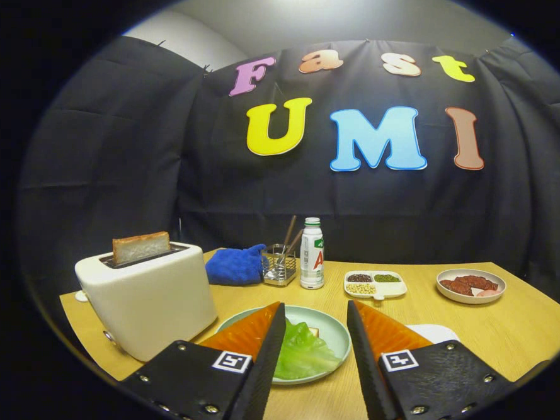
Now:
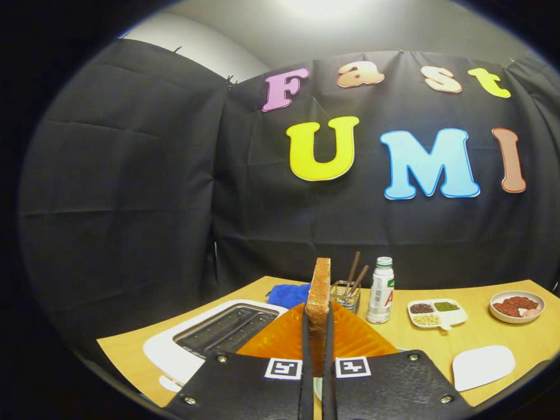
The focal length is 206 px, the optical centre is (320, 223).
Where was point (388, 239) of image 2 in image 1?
[332, 209]
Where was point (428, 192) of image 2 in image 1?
[373, 164]
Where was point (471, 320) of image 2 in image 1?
[413, 295]
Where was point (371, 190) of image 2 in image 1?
[319, 164]
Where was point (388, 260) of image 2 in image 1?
[315, 219]
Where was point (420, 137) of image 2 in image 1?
[369, 115]
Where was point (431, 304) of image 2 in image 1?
[371, 275]
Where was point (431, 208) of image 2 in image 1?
[376, 180]
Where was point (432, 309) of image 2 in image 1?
[370, 279]
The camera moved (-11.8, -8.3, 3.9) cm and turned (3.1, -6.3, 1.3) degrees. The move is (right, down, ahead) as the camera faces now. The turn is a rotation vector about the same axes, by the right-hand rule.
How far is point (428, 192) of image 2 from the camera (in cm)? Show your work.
In image 1: (373, 164)
Lens distortion: too large to triangulate
Estimated depth ≈ 64.6 cm
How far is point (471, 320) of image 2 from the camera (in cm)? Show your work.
In image 1: (413, 295)
Lens distortion: too large to triangulate
Estimated depth ≈ 38.2 cm
